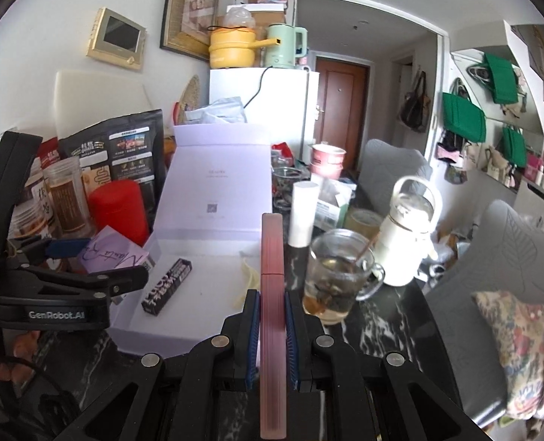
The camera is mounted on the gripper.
1. Give the pixel coordinates of an open lavender box. Don't guess: give "N/A" if it isn't shown.
<187, 309>
2. Does the surface at <470, 233> or the black bar at <166, 286> sit farther from the camera? Tell me briefly. Don't guess: give "N/A" if it isn't shown.
the surface at <470, 233>
3. What depth would a depth sensor at the camera report for the surface at <340, 98>? [centimetres] Round it. Tell me briefly.
About 335 centimetres from the camera.
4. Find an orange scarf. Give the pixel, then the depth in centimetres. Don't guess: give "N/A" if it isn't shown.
N/A
